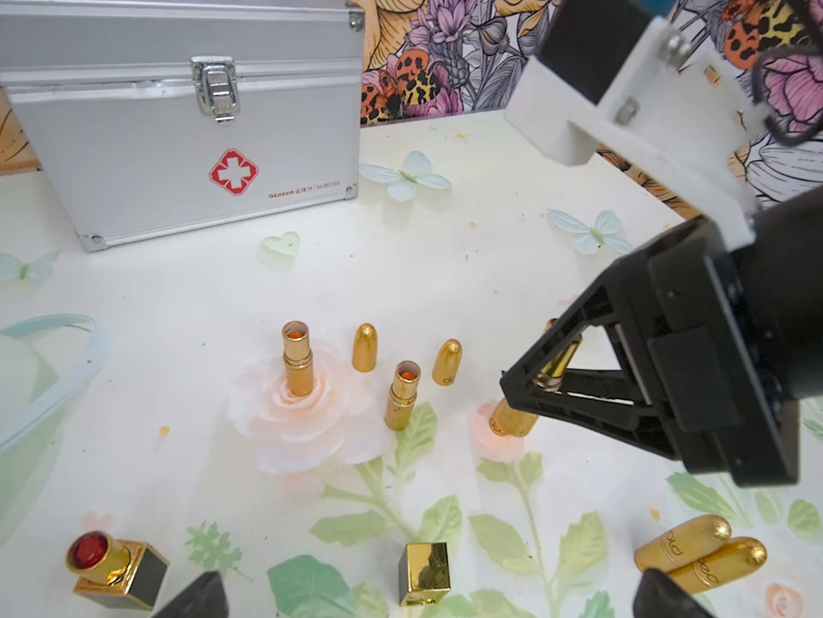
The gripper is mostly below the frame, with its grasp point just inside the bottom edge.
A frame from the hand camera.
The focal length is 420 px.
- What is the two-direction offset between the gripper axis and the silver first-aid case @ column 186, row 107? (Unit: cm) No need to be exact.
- 19 cm to the left; 10 cm up
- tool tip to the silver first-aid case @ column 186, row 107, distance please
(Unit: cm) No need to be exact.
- 38 cm
